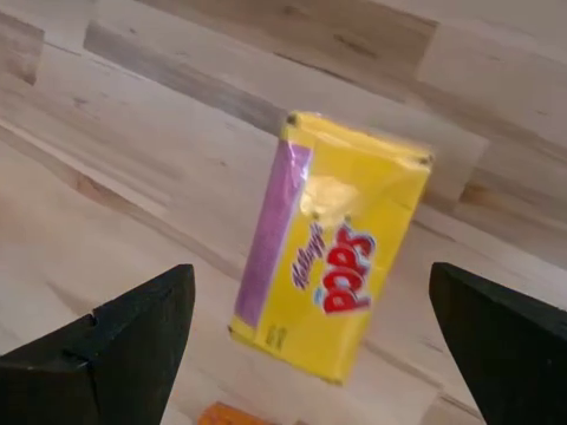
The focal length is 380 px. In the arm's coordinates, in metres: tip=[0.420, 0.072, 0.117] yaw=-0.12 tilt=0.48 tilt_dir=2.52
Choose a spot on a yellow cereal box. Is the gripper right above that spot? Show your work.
Yellow cereal box: at (350, 175)
Spot straight below the gripper: (317, 277)
Gap right in the picture ≈ 0.010 m
Gap up in the picture ≈ 0.029 m
Picture right, in the arm's axes = (cos(yaw), sin(yaw)) = (cos(-0.12), sin(-0.12)) = (0.993, -0.120)
Picture up, in the arm's axes = (-sin(yaw), cos(yaw)) = (0.120, 0.993)
Move = gap right * picture right + gap up * picture up = 0.010 * (0.993, -0.120) + 0.029 * (0.120, 0.993) = (0.013, 0.028) m
Goal = tip + move = (0.420, 0.072) + (0.013, 0.028) = (0.433, 0.100) m
Distance to move = sqrt(0.013^2 + 0.028^2) = 0.031 m
Lined up (within 0.02 m)? 0.031 >= 0.02, so no
